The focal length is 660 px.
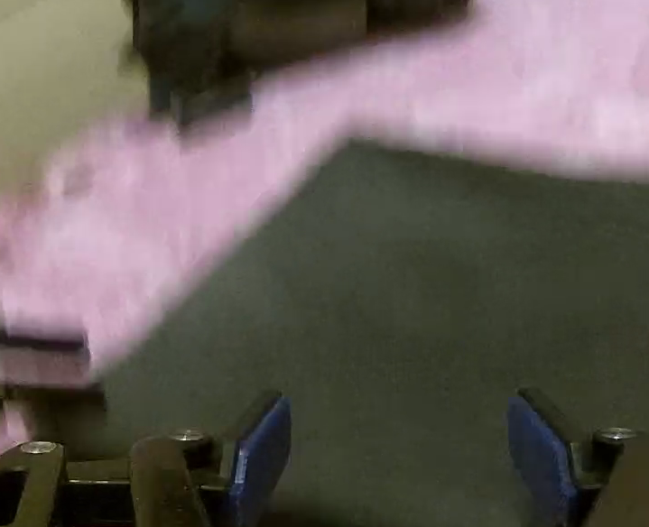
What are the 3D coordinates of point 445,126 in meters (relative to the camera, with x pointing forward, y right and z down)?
(0.539, 0.099, -0.113)

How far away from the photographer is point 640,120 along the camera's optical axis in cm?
44.8

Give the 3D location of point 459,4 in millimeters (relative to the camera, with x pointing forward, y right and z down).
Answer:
(766, 163, -316)

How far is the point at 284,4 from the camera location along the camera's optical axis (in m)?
0.733

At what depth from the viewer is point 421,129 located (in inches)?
21.54

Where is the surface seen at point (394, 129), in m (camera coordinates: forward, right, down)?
(0.562, 0.059, -0.114)

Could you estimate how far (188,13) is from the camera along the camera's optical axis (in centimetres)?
72.1

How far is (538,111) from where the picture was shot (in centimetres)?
51.0

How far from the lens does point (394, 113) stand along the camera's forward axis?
58.6 cm

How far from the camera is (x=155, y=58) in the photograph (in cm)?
76.3

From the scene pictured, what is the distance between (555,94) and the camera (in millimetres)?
527

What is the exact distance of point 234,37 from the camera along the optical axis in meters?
0.744
